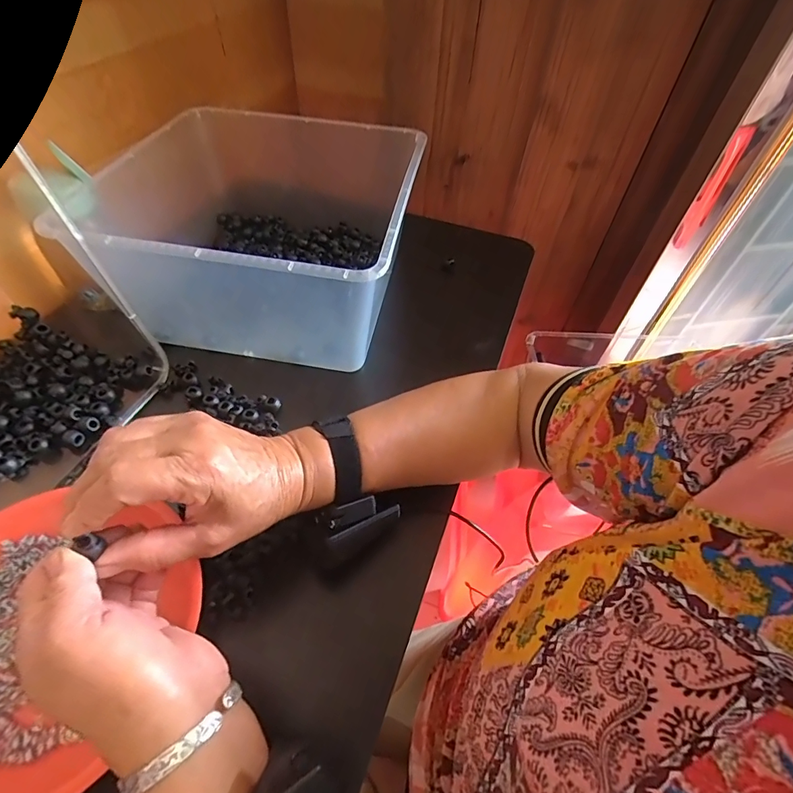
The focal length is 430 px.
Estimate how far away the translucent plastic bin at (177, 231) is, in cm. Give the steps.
Opposite edges: (62, 206), (405, 206)
Actual size ≈ 39.6 cm
Size in pixels = 405 - 62 = 343 px
Depth = focal length * actual size / size in pixels = 430 * 39.6 / 343 = 49.6 cm
